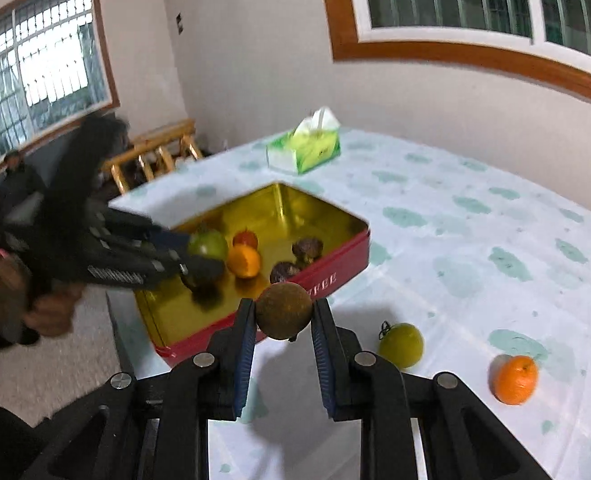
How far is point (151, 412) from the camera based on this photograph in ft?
0.196

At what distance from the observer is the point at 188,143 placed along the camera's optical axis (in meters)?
0.982

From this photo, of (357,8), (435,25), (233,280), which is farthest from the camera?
(357,8)

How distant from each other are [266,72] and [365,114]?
2.249 feet

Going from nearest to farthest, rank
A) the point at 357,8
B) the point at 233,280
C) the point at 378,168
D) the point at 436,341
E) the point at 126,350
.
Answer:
1. the point at 436,341
2. the point at 126,350
3. the point at 233,280
4. the point at 378,168
5. the point at 357,8

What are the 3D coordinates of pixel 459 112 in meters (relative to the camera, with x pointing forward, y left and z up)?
(0.653, -0.493, 0.376)

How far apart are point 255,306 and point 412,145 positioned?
0.623 m

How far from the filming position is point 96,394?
5.4 cm

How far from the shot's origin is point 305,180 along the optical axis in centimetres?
49.6

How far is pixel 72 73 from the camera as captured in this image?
5.522 feet

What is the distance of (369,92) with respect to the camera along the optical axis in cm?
88.4

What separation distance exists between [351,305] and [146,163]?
93.8 cm

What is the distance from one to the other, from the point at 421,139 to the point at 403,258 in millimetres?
685

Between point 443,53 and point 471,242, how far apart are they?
0.646 m

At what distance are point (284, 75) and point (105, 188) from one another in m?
1.690

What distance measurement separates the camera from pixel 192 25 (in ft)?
5.371

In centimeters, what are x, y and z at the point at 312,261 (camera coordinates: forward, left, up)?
(31.4, -2.0, -2.5)

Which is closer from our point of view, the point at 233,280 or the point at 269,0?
the point at 233,280

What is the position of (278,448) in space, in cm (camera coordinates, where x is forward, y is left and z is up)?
(15.6, 1.0, -14.8)

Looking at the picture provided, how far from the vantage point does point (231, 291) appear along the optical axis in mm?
292

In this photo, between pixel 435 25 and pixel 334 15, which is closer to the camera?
pixel 435 25

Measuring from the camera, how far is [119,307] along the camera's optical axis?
284mm

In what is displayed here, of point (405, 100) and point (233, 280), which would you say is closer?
point (233, 280)
